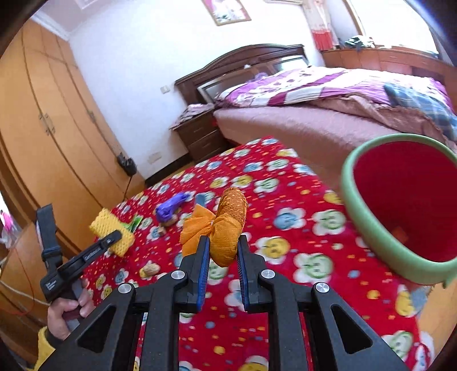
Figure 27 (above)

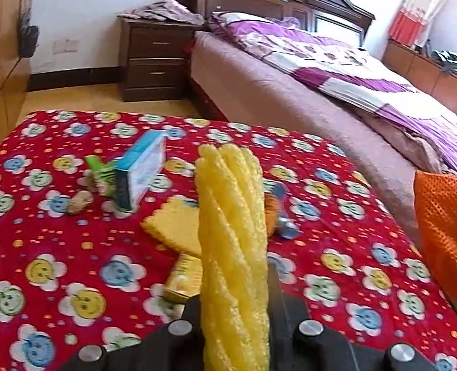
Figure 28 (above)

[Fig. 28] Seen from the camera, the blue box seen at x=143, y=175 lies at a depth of 0.306 m.
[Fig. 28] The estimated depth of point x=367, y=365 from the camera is 0.062 m.
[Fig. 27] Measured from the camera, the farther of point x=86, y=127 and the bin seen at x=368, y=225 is point x=86, y=127.
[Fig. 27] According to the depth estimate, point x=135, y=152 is 1.859 m from the camera.
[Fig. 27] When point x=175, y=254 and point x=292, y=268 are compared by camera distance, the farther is point x=175, y=254.
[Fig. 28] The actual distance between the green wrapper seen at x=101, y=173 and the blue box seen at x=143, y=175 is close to 0.060 m.
